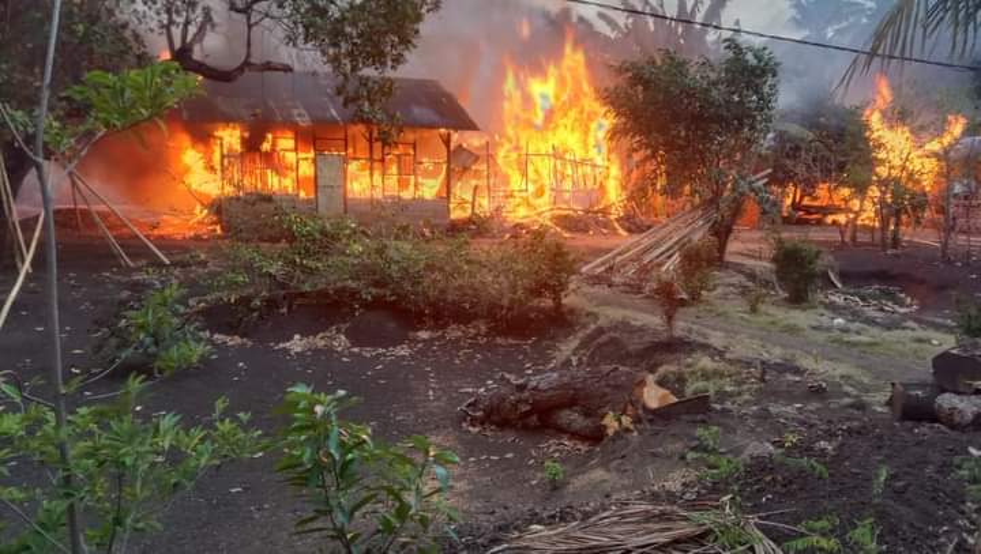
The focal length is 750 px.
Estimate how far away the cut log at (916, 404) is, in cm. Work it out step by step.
Opposite edges: (887, 401), (935, 401)
Real size: about 36.2 cm
Apparent size = 935 - 887 = 48 px
Distance = focal length * real size / apparent size = 750 * 36.2 / 48 = 565.6 cm
